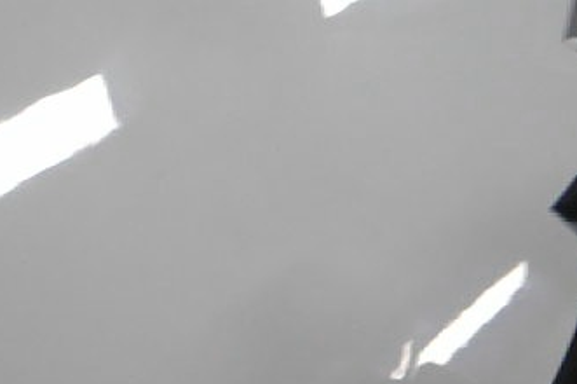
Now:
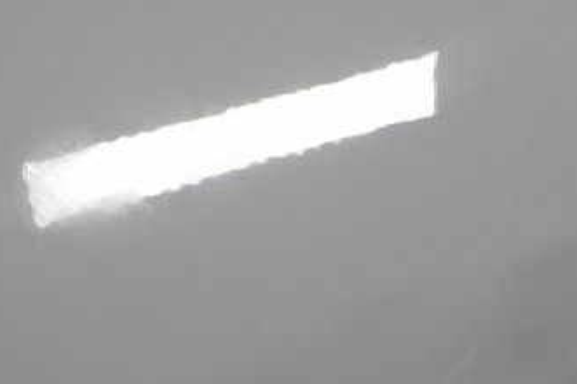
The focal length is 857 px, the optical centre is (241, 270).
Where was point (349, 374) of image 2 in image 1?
out of view
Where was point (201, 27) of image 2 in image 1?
out of view
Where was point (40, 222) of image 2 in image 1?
out of view
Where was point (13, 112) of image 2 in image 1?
out of view
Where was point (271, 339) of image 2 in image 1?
out of view
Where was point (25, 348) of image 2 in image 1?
out of view
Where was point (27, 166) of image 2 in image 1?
out of view
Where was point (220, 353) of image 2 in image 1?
out of view
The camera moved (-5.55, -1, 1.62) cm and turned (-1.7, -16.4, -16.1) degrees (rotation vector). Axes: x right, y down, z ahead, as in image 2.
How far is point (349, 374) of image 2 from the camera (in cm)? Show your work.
Match in image 1: out of view, so can't triangulate
Depth by eye ≈ 32.8 cm
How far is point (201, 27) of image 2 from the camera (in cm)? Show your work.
Match in image 1: out of view, so can't triangulate
Depth by eye ≈ 37.6 cm
